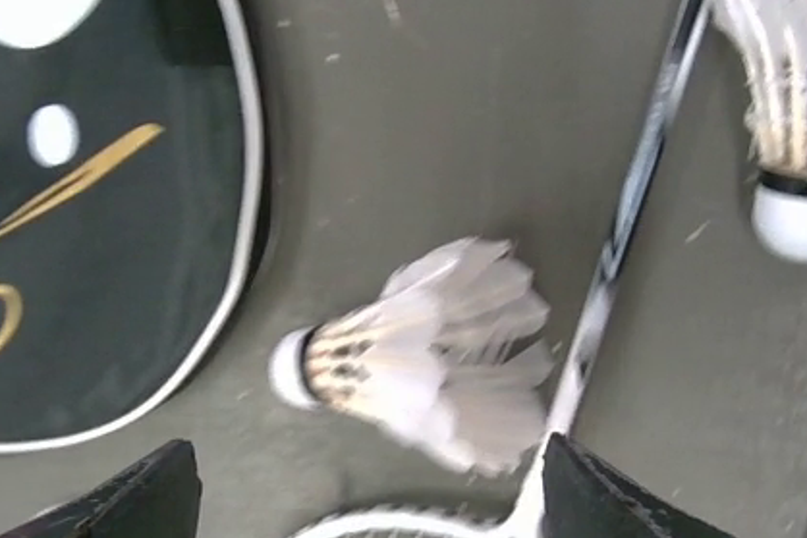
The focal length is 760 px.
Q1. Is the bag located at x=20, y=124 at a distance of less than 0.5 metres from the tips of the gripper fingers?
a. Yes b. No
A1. a. Yes

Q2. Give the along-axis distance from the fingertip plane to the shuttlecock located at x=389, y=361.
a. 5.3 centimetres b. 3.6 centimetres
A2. a. 5.3 centimetres

